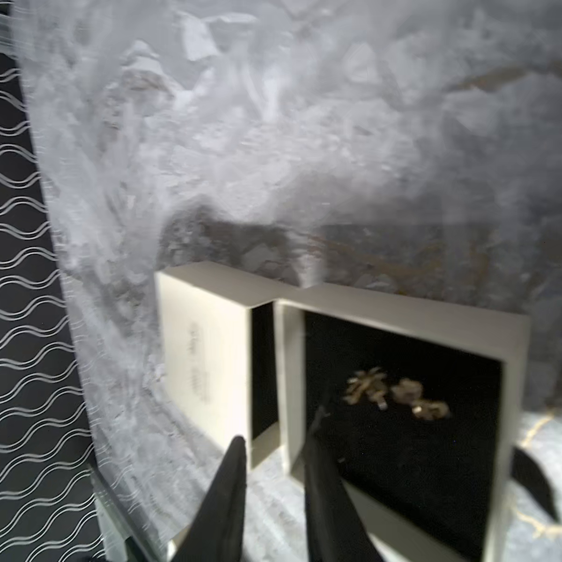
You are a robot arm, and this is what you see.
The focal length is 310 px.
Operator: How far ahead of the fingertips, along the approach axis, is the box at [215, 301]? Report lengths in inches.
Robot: 2.4
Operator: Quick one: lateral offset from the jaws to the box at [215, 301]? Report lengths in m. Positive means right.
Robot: -0.030
